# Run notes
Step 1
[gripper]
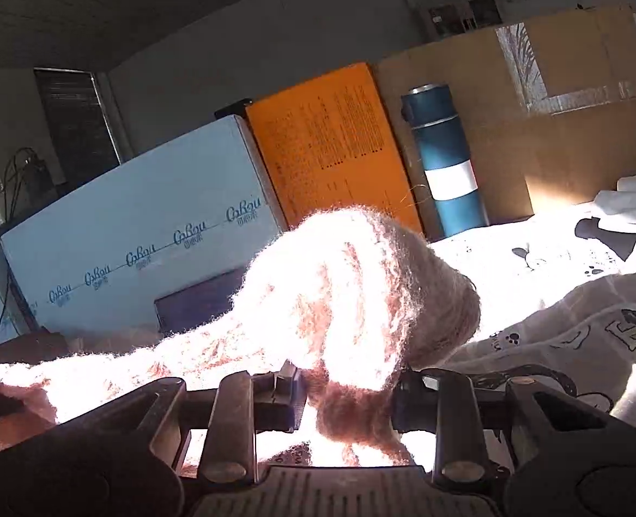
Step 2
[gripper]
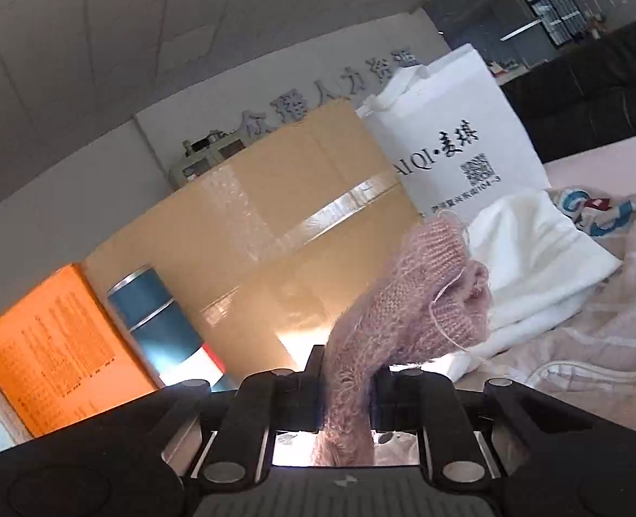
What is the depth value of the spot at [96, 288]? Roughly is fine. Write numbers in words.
Four hundred fifty-two millimetres.
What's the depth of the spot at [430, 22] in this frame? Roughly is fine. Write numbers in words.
Five thousand four hundred thirty-five millimetres.
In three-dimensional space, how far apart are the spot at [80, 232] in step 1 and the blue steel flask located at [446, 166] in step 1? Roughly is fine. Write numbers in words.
Five hundred forty-two millimetres.
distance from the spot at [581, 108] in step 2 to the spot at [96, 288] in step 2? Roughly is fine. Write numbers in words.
One thousand six hundred seventy-five millimetres.
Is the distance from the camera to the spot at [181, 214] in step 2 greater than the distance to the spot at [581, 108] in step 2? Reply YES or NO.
NO.
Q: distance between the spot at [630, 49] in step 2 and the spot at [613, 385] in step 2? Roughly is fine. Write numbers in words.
One thousand four hundred sixty-eight millimetres.
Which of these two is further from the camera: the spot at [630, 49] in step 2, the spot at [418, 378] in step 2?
The spot at [630, 49] in step 2.
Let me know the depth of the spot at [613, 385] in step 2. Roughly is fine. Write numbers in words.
One hundred seventy-four millimetres.
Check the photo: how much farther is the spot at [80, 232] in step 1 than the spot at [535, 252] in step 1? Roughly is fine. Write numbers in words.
One hundred sixty-eight millimetres.
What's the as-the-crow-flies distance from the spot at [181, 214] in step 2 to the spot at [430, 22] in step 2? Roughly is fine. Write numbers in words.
Six thousand four hundred forty-six millimetres.
